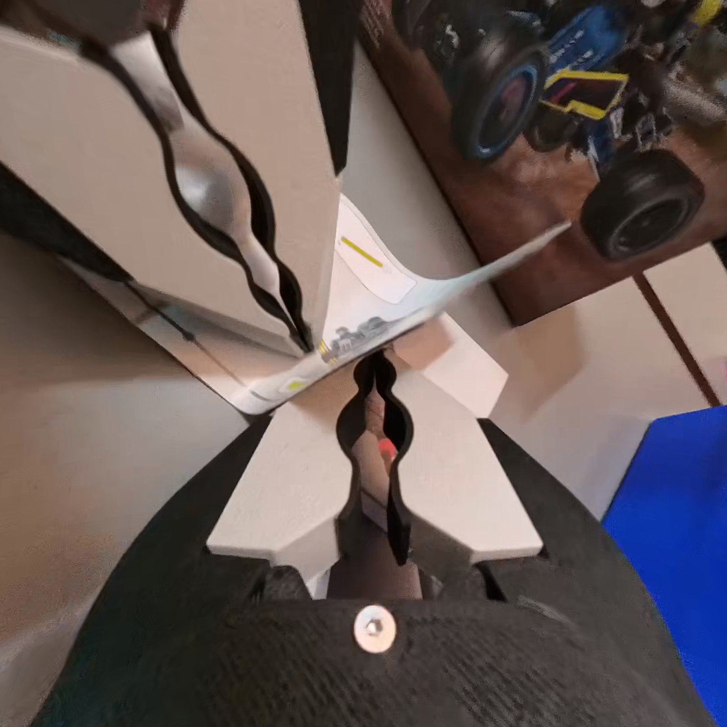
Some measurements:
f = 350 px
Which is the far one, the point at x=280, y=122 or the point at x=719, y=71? The point at x=719, y=71.
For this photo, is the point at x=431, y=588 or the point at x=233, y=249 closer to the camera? The point at x=233, y=249.
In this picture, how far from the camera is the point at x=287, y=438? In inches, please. 3.4 inches.
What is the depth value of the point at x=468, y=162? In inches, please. 7.1 inches.
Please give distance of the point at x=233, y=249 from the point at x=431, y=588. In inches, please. 5.4 inches.
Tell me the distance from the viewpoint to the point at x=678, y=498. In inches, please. 6.7 inches.
